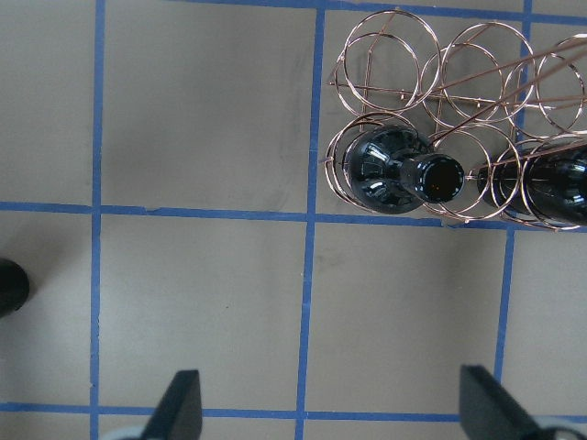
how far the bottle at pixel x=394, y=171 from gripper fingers 180 millimetres
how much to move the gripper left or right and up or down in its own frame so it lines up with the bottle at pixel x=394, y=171 right 58 millimetres / up 76 millimetres
